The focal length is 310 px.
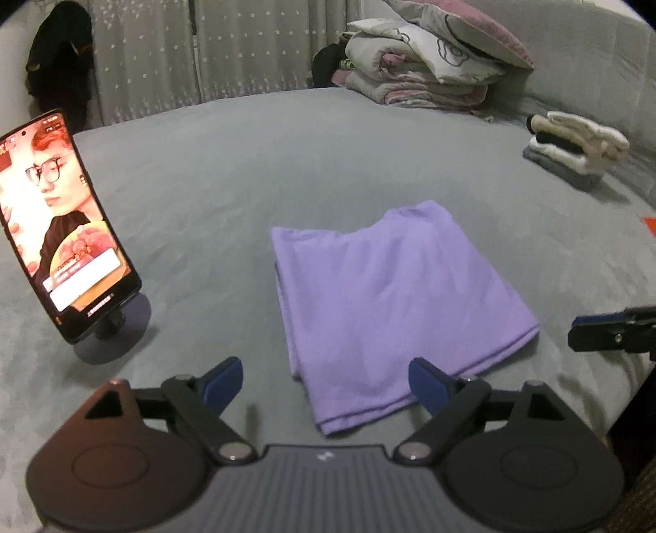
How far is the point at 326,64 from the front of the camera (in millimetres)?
1601

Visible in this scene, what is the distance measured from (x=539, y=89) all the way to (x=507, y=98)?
0.17 metres

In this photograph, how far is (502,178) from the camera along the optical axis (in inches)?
18.04

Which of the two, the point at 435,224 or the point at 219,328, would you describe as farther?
the point at 435,224

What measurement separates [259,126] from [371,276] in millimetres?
623

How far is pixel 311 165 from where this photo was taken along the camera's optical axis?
17.85 inches

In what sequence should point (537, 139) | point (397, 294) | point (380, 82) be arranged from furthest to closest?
point (380, 82) > point (537, 139) > point (397, 294)

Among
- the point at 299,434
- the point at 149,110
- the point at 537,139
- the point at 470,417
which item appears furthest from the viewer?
the point at 149,110

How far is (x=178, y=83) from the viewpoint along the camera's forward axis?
1744mm

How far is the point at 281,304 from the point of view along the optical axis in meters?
0.23

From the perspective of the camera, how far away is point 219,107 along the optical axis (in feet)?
3.30

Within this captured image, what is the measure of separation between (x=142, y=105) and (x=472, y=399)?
261.6cm

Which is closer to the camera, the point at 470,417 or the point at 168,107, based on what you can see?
the point at 470,417

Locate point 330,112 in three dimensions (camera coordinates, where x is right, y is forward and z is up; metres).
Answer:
(0.015, 0.798, 0.516)

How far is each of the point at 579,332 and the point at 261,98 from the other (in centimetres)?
137.4

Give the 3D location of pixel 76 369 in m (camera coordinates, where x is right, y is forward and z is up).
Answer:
(-0.197, 0.177, -0.065)

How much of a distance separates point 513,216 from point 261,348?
359 millimetres

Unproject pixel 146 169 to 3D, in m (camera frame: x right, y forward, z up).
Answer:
(-0.345, 0.489, 0.230)

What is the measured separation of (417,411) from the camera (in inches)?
6.47

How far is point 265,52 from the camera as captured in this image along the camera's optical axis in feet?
5.94

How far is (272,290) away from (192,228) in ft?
0.48

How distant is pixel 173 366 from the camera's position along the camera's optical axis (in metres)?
0.19

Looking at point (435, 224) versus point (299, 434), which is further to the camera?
point (435, 224)
